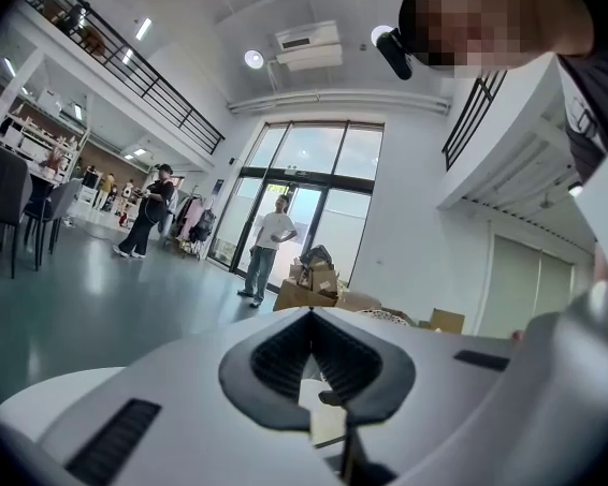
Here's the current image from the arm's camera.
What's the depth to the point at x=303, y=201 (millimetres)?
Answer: 3420 millimetres
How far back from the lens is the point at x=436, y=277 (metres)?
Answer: 2.163 metres
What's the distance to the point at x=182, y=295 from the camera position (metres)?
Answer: 1.646 metres
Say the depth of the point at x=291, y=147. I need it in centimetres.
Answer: 383.7 centimetres
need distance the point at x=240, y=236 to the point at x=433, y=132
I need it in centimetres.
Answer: 499.0 centimetres
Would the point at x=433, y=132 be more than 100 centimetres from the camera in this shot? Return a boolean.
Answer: True
